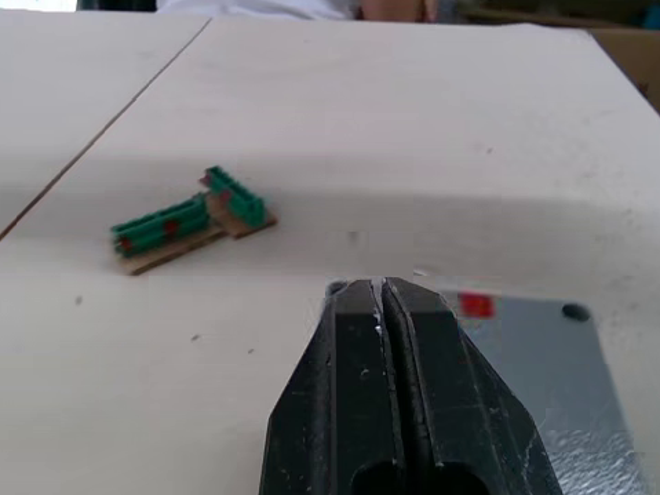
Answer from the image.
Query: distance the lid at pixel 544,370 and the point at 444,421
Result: 9.6 cm.
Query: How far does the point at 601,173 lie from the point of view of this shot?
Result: 33.4 cm.
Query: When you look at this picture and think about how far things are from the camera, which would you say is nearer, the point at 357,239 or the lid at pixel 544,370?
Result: The lid at pixel 544,370.
